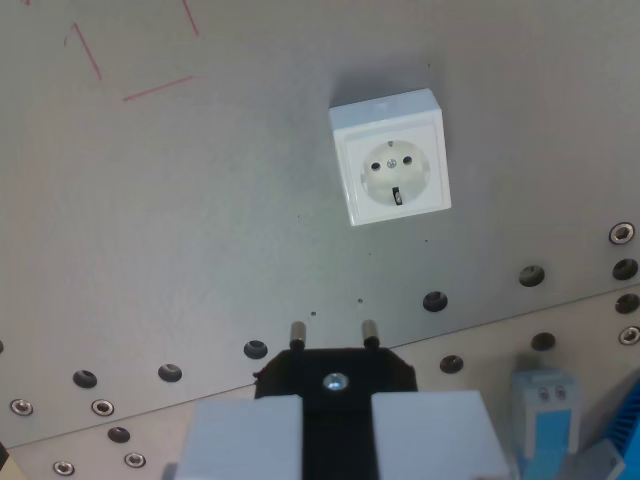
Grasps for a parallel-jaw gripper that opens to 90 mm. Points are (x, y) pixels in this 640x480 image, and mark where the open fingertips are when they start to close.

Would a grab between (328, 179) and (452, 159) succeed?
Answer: Yes

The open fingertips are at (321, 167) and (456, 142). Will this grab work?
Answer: Yes

